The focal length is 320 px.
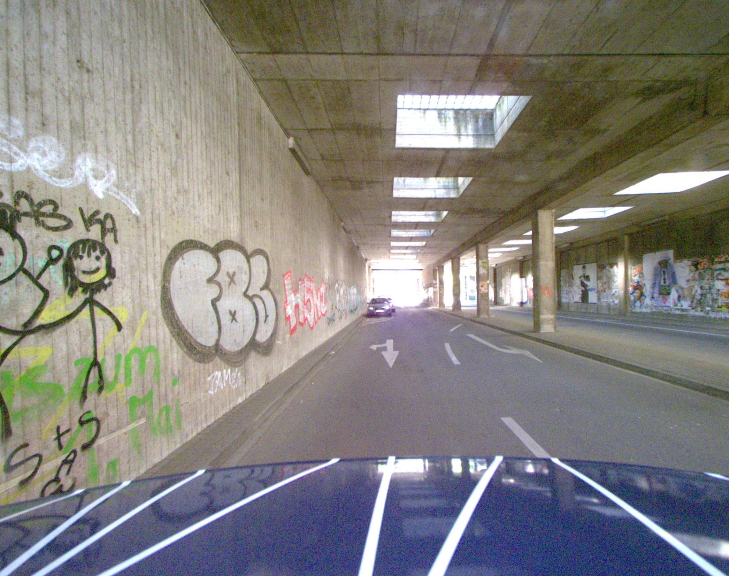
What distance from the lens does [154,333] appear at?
3.07 meters

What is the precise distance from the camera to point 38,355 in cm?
211

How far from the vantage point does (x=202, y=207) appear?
3889 millimetres

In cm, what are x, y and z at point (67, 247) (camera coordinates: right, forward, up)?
(-196, 230, 27)

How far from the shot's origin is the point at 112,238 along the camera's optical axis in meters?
2.66

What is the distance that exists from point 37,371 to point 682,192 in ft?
51.8

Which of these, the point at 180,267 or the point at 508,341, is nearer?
the point at 180,267

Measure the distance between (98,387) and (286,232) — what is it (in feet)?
15.7

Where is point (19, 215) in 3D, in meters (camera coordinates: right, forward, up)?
(-2.00, 2.06, 0.42)

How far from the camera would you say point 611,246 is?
17.9m

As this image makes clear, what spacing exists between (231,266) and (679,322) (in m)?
18.6

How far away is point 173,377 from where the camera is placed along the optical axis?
10.7 feet

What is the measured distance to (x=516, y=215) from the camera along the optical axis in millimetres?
11813

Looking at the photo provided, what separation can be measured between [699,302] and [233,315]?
18.0 m

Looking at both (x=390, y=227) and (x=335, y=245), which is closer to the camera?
(x=335, y=245)

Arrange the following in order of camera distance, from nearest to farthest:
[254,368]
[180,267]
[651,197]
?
[180,267], [254,368], [651,197]

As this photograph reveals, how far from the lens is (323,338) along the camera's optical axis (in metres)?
10.3

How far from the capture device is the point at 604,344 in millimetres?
8195

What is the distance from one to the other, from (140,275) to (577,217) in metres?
16.7

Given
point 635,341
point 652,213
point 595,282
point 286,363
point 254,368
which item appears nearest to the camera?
point 254,368

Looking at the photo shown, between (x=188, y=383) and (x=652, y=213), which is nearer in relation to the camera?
(x=188, y=383)

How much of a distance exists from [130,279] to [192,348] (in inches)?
42.1

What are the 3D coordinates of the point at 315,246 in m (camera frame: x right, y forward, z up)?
(-1.40, 9.48, 1.21)
